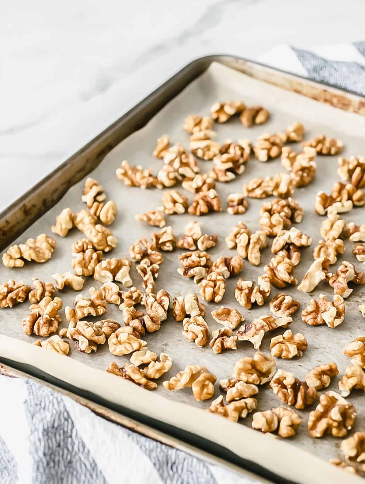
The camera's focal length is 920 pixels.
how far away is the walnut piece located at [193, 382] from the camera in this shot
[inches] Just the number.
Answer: 17.9
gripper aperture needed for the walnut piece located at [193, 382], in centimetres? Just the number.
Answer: 1.6
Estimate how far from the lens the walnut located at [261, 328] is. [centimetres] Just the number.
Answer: 47.8
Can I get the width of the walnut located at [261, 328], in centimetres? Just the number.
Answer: 2.1
